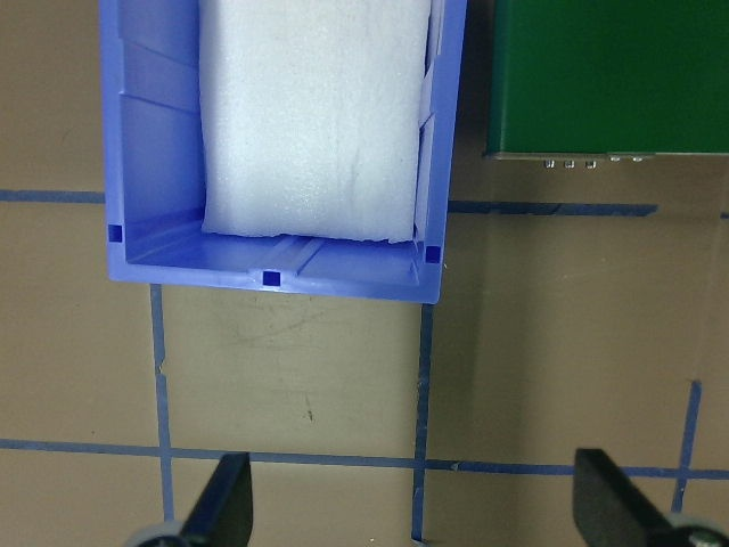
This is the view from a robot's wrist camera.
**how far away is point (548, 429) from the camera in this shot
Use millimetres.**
502 millimetres

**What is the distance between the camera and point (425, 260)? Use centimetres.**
32.3 centimetres

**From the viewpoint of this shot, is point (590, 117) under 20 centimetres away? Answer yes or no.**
no

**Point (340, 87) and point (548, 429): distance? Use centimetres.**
35.8 centimetres

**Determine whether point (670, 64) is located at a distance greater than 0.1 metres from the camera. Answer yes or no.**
yes

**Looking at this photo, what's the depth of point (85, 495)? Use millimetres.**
548 millimetres

